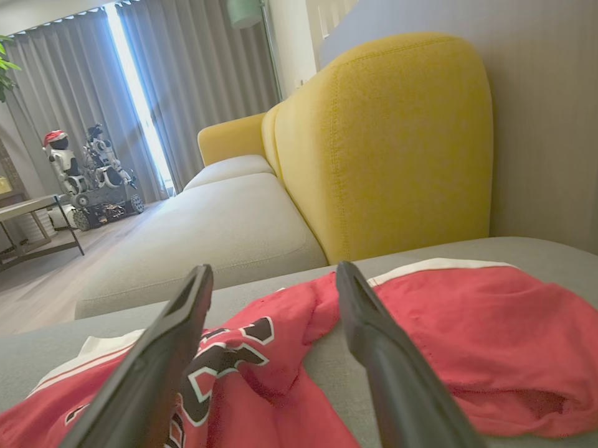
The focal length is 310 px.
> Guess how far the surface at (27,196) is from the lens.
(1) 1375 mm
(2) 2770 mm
(2)
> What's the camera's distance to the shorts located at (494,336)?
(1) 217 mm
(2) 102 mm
(1)
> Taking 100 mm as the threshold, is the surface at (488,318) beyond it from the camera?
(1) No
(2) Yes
(2)
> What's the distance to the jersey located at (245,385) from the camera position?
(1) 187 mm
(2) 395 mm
(1)
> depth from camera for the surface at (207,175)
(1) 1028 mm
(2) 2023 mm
(2)
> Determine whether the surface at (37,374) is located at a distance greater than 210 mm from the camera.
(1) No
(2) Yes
(2)
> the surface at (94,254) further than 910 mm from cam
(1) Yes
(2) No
(1)
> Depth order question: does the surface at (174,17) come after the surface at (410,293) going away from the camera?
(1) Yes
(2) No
(1)
